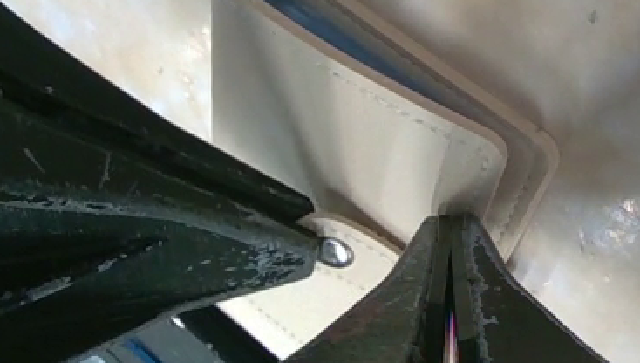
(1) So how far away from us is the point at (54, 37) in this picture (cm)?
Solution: 26.8 centimeters
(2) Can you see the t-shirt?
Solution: no
